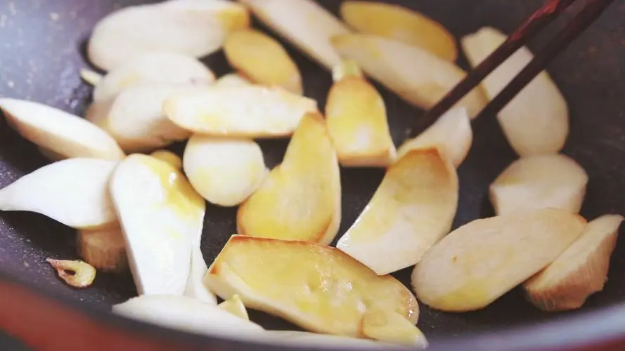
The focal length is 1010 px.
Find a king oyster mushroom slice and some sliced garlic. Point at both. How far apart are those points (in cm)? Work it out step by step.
King oyster mushroom slice: at (306, 283), depth ≈ 34.3 cm
Sliced garlic: at (74, 272), depth ≈ 35.9 cm
Gap across the image ≈ 8.3 cm
Depth gap = 35.9 − 34.3 = 1.6 cm
Straight-line distance = √(gap across the image² + depth gap²) = √(8.3² + 1.6²) = 8.5 cm
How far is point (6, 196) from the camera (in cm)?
36.0
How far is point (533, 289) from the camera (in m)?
0.356
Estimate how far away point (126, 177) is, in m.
0.369
